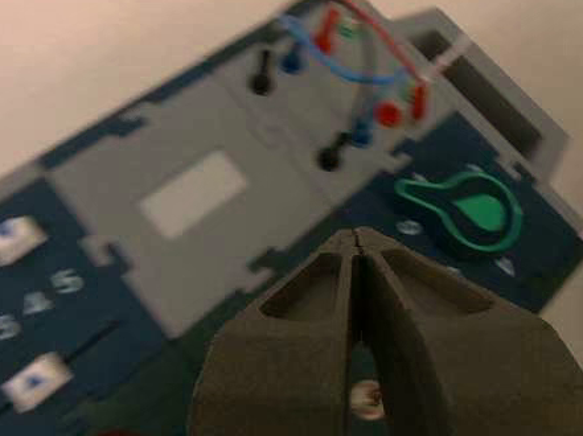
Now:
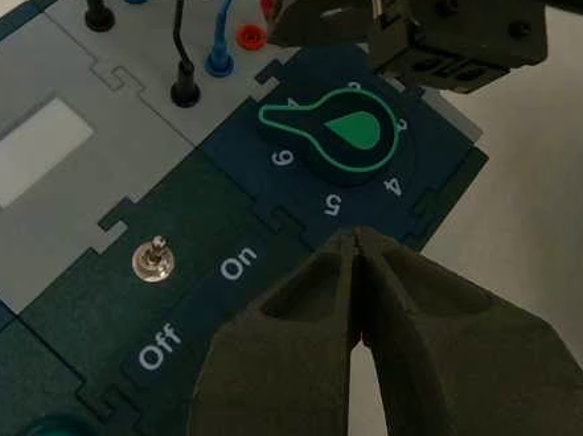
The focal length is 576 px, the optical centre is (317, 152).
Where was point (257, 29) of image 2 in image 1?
[394, 108]
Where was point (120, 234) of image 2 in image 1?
[266, 279]
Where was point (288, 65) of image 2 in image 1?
[420, 144]
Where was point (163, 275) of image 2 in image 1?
hidden
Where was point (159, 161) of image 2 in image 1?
[302, 217]
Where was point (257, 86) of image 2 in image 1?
[391, 160]
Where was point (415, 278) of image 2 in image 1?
on the gripper
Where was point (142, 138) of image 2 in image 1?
[289, 194]
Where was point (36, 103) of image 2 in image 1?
[202, 152]
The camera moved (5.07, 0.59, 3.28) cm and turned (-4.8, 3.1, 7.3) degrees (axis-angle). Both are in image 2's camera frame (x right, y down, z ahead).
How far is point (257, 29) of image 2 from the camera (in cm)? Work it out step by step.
In image 1: (394, 108)
Lens distortion: small
Without the rotation = (394, 108) rotated by (4.8, -3.1, -7.3) degrees = (354, 52)
Disparity in x = 354 - 257 = 97 px
Pixels from centre = 354 - 317 = 37 px
Depth = (focal length * move right - pixels from centre * move ahead) / disparity = (576 * 5.07 - 37 * 3.28) / 97 = (2920.32 - 121.36) / 97 = 2798.96 / 97 = 28.9 cm
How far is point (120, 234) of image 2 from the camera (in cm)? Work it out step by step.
In image 1: (266, 279)
Lens distortion: small
Without the rotation = (266, 279) rotated by (4.8, -3.1, -7.3) degrees = (249, 237)
Disparity in x = 249 - 120 = 129 px
Pixels from centre = 249 - 317 = -68 px
Depth = (focal length * move right - pixels from centre * move ahead) / disparity = (576 * 5.07 - (-68) * 3.28) / 129 = (2920.32 - (-223.04)) / 129 = 3143.36 / 129 = 24.4 cm
